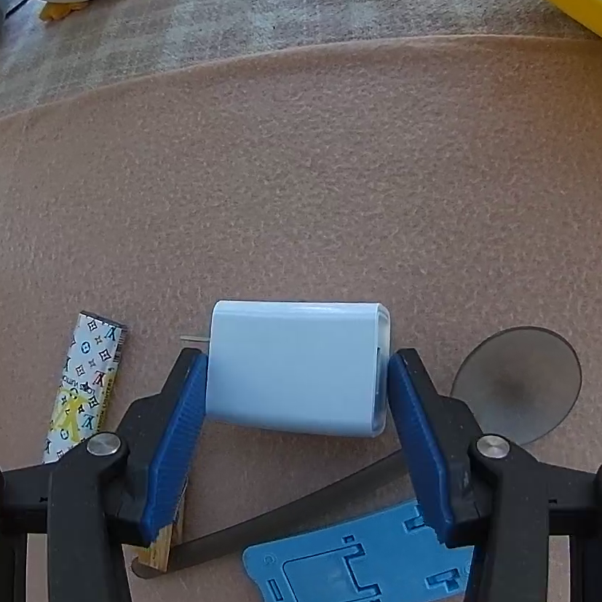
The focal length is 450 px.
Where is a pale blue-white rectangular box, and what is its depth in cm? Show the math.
Pixel: (295, 367)
Opposite edges: (294, 432), (302, 302)
Size in pixels = √((302 - 294)² + (432 - 302)²) = 130 px
Physical size ≈ 3.5 cm
Depth = focal length · physical size / size in pixels = 450 · 3.5 / 130 = 12.1 cm
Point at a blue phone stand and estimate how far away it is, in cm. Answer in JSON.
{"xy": [354, 568], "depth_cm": 11.1}
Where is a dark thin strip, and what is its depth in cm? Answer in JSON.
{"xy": [295, 509], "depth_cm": 12.3}
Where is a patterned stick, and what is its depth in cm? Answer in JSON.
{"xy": [88, 386], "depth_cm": 14.7}
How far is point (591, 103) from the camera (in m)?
0.14
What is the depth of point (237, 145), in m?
0.17
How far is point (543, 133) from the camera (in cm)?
14.6
